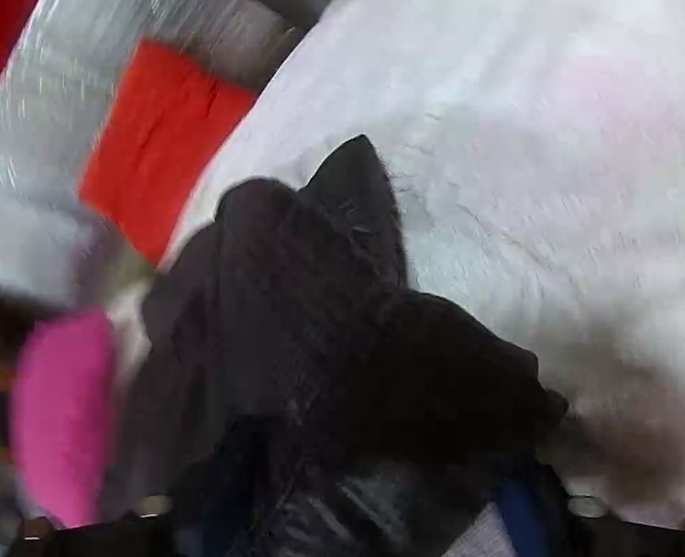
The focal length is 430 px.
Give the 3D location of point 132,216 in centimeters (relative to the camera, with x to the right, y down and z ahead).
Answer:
(-45.0, -13.8, 82.4)

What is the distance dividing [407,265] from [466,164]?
1.89 inches

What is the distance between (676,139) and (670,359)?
0.217 feet

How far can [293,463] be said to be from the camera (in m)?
0.093

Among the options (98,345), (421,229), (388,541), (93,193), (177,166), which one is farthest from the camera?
(93,193)

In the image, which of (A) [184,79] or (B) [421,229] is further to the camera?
(A) [184,79]

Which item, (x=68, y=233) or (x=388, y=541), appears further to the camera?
(x=68, y=233)

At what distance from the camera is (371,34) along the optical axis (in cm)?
32.2

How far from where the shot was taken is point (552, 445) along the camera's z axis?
94mm

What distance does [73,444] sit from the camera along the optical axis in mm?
522

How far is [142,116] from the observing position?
78.6 centimetres

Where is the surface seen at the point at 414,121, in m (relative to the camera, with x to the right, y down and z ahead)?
(0.036, -0.081, 0.207)

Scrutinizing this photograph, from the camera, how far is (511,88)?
0.155 m

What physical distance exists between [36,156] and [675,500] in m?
1.180

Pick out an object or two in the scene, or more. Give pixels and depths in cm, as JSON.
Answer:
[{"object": "blanket", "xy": [670, 154], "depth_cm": 9.3}]

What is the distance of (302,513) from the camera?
0.288 ft

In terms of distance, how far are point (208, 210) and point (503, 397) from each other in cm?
51.4

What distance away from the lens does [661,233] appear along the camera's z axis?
89 millimetres
